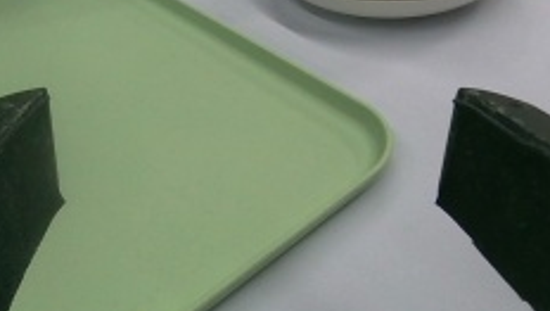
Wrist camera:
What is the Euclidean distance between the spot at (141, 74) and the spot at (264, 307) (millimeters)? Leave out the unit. 175
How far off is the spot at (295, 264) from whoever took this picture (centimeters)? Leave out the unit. 21.9
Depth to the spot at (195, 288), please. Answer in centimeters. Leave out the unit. 21.0
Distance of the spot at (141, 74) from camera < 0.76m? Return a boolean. true
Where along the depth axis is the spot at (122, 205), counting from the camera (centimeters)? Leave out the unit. 24.2
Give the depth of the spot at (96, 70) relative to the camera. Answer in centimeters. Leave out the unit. 32.3
